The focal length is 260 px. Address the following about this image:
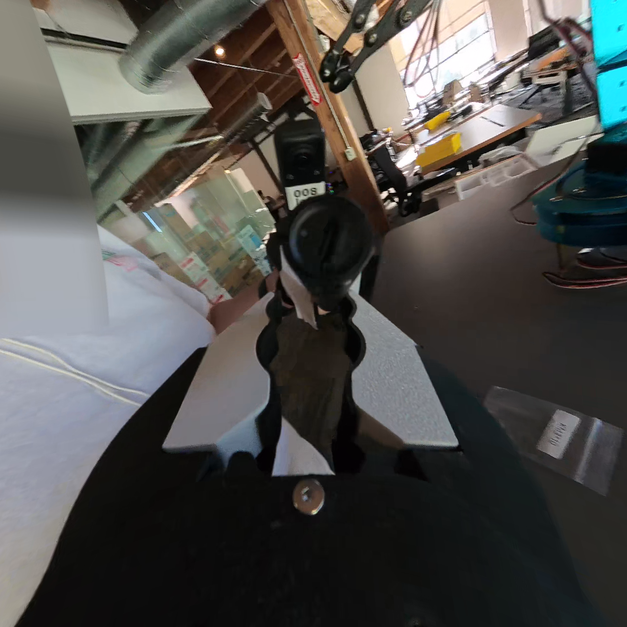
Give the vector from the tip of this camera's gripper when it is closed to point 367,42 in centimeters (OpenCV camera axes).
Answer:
(3.7, -16.2, 1.7)

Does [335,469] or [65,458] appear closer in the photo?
[65,458]

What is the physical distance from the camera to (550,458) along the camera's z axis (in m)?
0.149

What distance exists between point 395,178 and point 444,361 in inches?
108.97

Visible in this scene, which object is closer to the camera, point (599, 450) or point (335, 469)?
point (599, 450)

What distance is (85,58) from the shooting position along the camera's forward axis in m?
2.211

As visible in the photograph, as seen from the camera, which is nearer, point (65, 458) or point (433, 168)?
point (65, 458)

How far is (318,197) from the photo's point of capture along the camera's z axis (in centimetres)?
9.8

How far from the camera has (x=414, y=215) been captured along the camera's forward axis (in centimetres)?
346.0

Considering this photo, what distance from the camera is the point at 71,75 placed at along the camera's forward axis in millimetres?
2084

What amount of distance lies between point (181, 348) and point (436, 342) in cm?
24.5

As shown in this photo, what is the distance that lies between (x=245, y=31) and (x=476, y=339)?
612.6cm

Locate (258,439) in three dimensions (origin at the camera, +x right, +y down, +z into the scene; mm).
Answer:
(-15, 34, 71)

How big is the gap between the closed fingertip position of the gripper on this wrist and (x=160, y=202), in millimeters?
3132

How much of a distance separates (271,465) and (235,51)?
6.203 metres

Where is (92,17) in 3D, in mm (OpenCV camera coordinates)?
(-1960, -2627, 2337)

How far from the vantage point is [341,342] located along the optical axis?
1.034 meters

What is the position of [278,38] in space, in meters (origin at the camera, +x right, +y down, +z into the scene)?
(-0.642, -5.071, 4.854)

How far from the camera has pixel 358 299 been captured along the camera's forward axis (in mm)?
121

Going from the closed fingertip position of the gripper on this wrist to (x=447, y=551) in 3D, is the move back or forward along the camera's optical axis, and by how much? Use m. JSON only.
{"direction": "back", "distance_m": 0.110}

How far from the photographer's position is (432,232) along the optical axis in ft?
1.479

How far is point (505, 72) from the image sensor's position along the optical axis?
443.5 centimetres

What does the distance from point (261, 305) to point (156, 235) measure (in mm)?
2862

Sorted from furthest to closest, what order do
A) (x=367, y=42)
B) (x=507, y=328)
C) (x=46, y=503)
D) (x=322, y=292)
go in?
(x=507, y=328) > (x=367, y=42) > (x=46, y=503) > (x=322, y=292)

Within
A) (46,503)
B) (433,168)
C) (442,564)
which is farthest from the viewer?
(433,168)

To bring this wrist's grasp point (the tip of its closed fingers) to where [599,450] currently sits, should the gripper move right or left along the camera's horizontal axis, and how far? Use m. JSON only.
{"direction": "right", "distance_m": 0.155}

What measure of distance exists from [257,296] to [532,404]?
0.986ft
